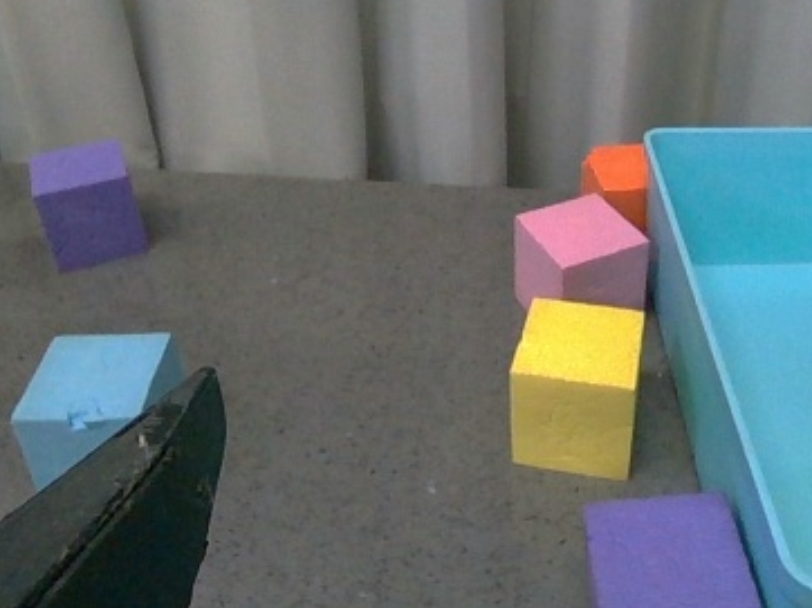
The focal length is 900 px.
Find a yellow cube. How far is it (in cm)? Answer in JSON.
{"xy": [575, 362], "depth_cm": 42.3}
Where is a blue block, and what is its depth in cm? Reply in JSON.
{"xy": [97, 382], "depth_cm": 41.7}
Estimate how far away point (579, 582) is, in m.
0.393
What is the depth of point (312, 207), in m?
0.668
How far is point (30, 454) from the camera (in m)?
0.410
